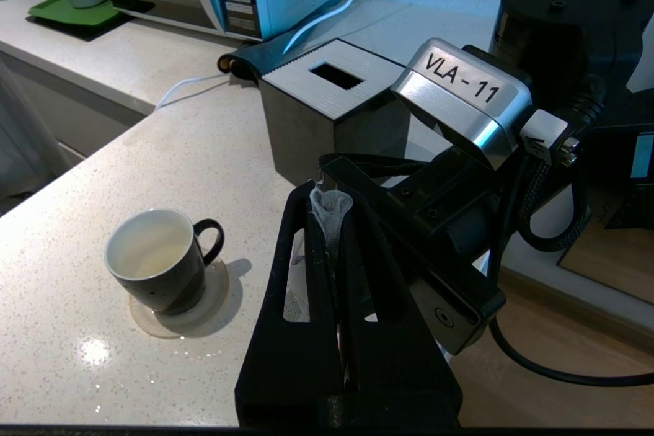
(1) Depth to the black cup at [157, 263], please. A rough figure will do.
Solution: Its depth is about 16 in.
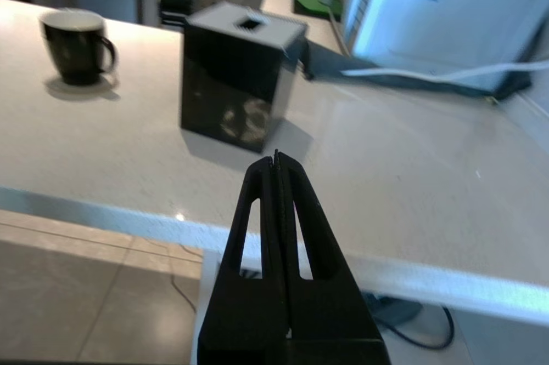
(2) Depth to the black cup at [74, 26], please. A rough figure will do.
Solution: Its depth is about 20 in.
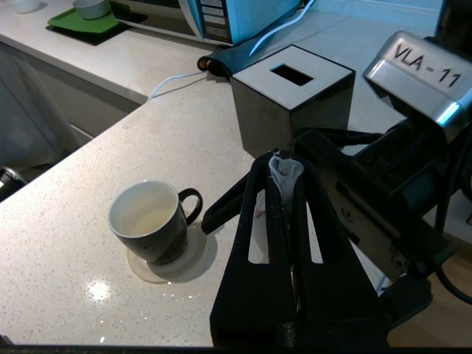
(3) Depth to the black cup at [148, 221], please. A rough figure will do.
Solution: Its depth is about 16 in.
